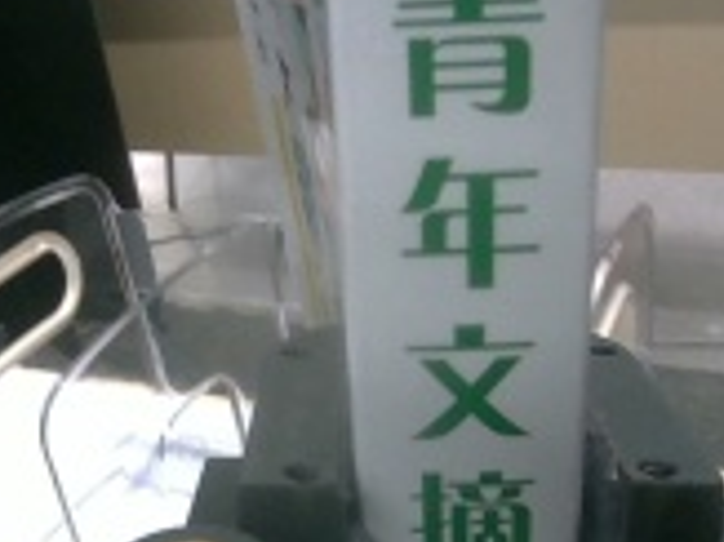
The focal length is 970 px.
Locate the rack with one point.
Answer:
[46, 393]

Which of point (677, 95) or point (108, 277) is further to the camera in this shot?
point (677, 95)

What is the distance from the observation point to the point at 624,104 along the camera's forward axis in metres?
1.50

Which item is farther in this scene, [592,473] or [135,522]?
[135,522]

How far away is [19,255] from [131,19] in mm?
1504

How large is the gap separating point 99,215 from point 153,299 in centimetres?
4.3

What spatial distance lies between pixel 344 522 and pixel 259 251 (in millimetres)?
329

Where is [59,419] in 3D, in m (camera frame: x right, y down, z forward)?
(-0.096, 0.048, 0.302)

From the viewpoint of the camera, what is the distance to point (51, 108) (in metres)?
1.56

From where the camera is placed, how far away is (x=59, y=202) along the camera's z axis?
40.3 cm

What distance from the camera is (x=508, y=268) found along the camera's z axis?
0.246 feet

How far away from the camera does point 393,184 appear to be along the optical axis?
2.88 inches

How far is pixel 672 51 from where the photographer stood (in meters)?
1.43

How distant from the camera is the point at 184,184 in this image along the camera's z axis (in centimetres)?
260.5

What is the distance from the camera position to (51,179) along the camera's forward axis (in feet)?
5.32

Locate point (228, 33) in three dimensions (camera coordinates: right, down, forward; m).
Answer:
(-0.235, -0.414, 1.726)
